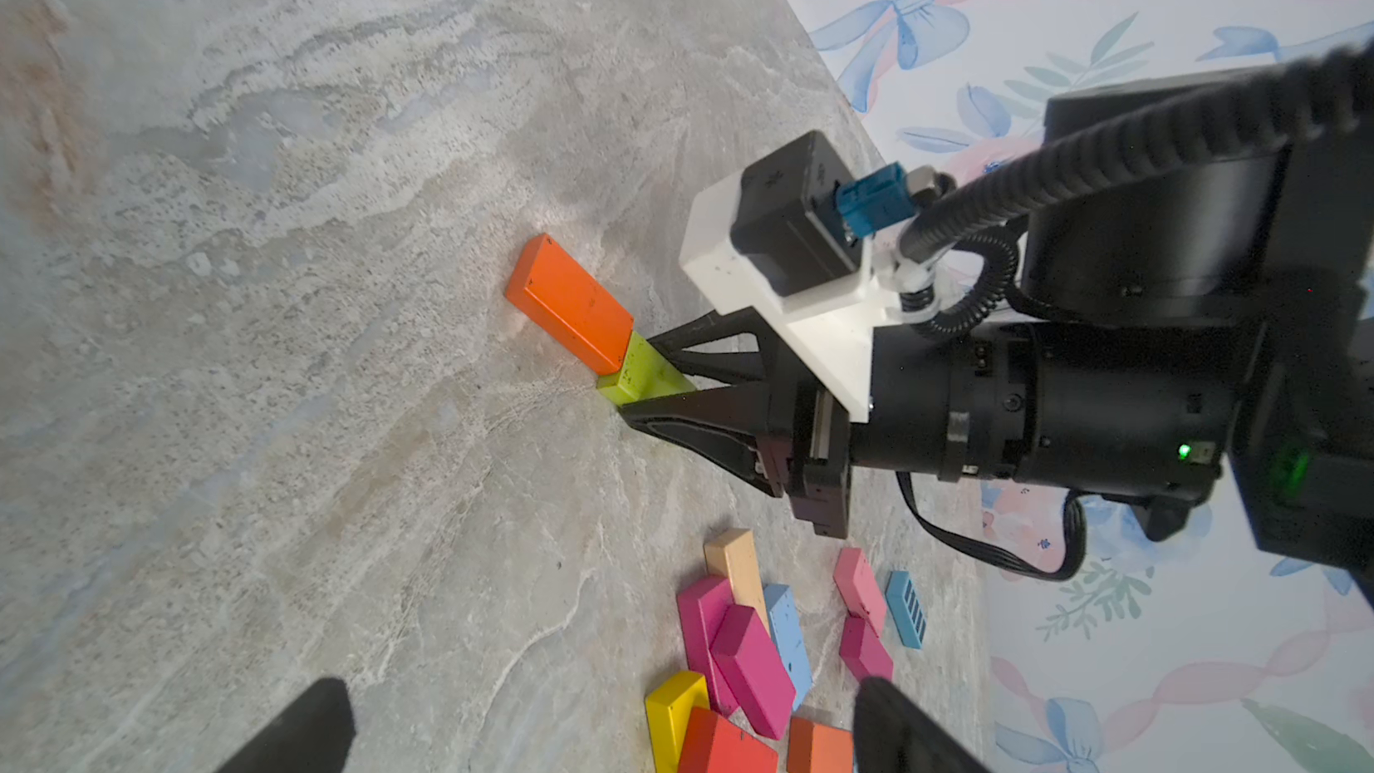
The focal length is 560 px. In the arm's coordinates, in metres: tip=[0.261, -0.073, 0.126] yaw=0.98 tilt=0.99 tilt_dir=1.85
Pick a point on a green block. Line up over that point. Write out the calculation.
Green block: pixel (646, 378)
Where the gripper would land: (347, 616)
Offset right in the image ≈ 0.126 m
Offset up in the image ≈ 0.089 m
Image right, in the arm's axes = (cos(yaw), sin(yaw)) = (cos(0.98), sin(0.98)) = (0.557, 0.830)
Image up, in the arm's axes = (-sin(yaw), cos(yaw)) = (-0.830, 0.557)
Move = offset right * image right + offset up * image up = 0.126 * (0.557, 0.830) + 0.089 * (-0.830, 0.557) = (-0.004, 0.154) m
Target = tip + move = (0.261, -0.073) + (-0.004, 0.154) = (0.257, 0.081) m
Length of the move = sqrt((-0.004)^2 + 0.154^2) = 0.154 m
Already lined up (within 0.02 m)? 0.154 >= 0.02, so no
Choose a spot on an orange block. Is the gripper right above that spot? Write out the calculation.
Orange block: pixel (552, 288)
Where the gripper would land: (347, 616)
Offset right in the image ≈ 0.066 m
Offset up in the image ≈ 0.117 m
Image right, in the arm's axes = (cos(yaw), sin(yaw)) = (cos(0.98), sin(0.98)) = (0.557, 0.830)
Image up, in the arm's axes = (-sin(yaw), cos(yaw)) = (-0.830, 0.557)
Move = offset right * image right + offset up * image up = 0.066 * (0.557, 0.830) + 0.117 * (-0.830, 0.557) = (-0.060, 0.120) m
Target = tip + move = (0.261, -0.073) + (-0.060, 0.120) = (0.201, 0.047) m
Length of the move = sqrt((-0.060)^2 + 0.120^2) = 0.134 m
Lined up (within 0.02 m)? 0.134 >= 0.02, so no
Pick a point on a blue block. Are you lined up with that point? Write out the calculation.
Blue block: pixel (779, 599)
Where the gripper would land: (347, 616)
Offset right in the image ≈ 0.247 m
Offset up in the image ≈ -0.018 m, ignoring height (the point only appears above the landing spot because of the viewpoint)
Image right, in the arm's axes = (cos(yaw), sin(yaw)) = (cos(0.98), sin(0.98)) = (0.557, 0.830)
Image up, in the arm's axes = (-sin(yaw), cos(yaw)) = (-0.830, 0.557)
Move = offset right * image right + offset up * image up = 0.247 * (0.557, 0.830) + (-0.018) * (-0.830, 0.557) = (0.153, 0.195) m
Target = tip + move = (0.261, -0.073) + (0.153, 0.195) = (0.414, 0.122) m
Length of the move = sqrt(0.153^2 + 0.195^2) = 0.248 m
Lined up (within 0.02 m)? 0.248 >= 0.02, so no
